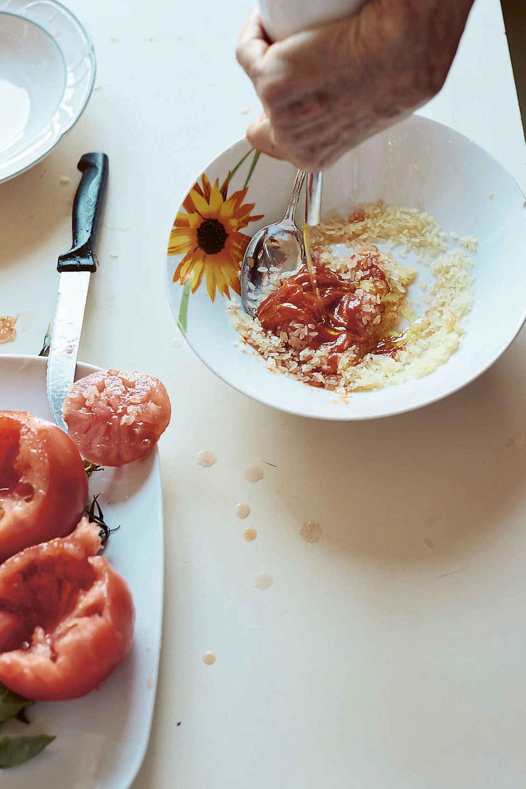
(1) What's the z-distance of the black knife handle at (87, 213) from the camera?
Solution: 31.1 inches from the camera.
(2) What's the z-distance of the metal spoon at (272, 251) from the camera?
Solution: 29.9 inches from the camera.
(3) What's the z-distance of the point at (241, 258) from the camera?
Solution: 29.9 inches from the camera.
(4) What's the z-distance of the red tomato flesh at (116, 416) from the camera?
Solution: 26.5 inches from the camera.
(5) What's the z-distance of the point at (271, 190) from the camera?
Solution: 30.1 inches from the camera.
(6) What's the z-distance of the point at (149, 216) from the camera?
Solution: 32.1 inches from the camera.
